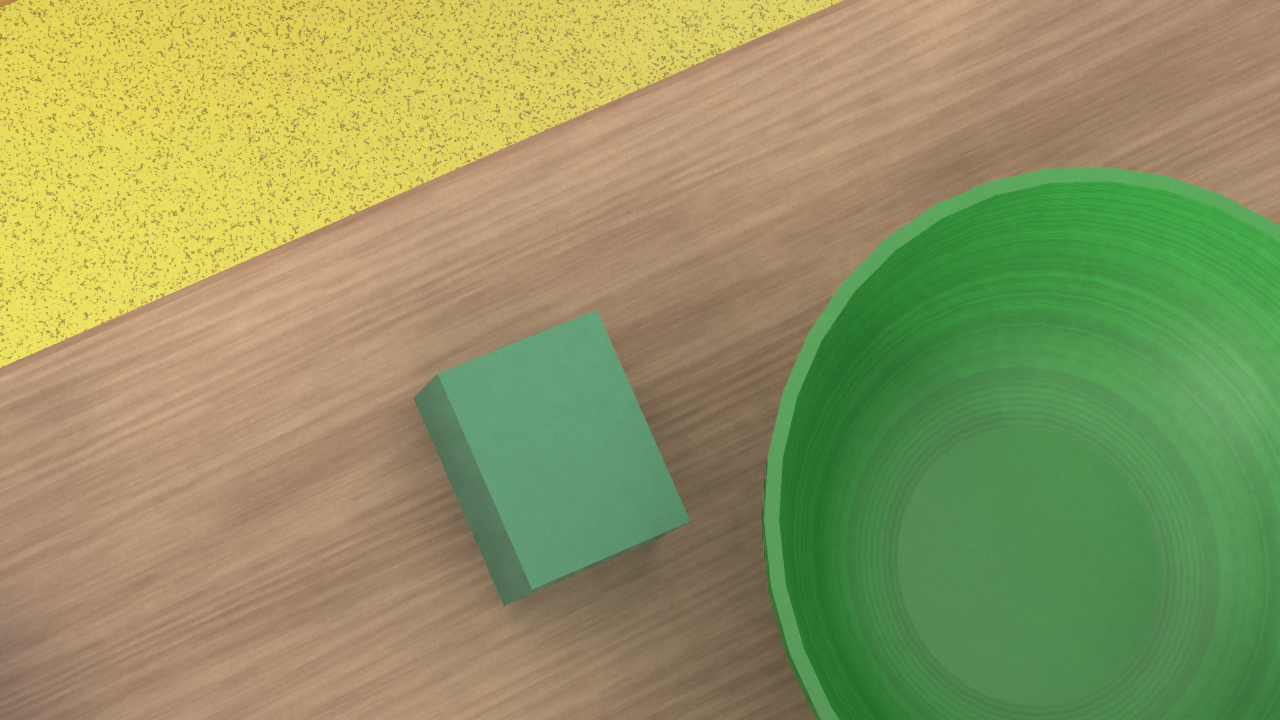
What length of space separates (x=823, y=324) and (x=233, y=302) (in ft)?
0.40

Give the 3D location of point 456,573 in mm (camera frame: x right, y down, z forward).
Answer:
(-37, 43, 624)

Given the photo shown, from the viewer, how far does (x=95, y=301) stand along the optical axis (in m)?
1.52

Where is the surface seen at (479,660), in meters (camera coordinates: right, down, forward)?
(-0.032, 0.061, 0.621)

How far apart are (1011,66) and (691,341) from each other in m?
0.10

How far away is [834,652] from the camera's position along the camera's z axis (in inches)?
24.55

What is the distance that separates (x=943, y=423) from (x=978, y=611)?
0.04m

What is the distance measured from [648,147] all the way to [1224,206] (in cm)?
12.1

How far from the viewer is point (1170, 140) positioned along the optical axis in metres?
0.69

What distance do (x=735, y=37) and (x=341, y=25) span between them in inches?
8.31

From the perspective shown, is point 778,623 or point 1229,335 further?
point 1229,335

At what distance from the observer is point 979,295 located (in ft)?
2.11

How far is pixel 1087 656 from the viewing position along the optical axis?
652 mm

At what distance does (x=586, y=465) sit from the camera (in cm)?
60.9

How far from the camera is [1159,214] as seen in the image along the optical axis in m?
0.63

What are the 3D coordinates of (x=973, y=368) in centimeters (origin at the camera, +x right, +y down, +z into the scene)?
(7.1, 0.2, 65.4)

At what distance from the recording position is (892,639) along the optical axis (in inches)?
25.20

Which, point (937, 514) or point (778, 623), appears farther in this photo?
point (937, 514)

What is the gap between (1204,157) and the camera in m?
0.69

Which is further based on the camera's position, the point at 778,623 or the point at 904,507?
the point at 904,507
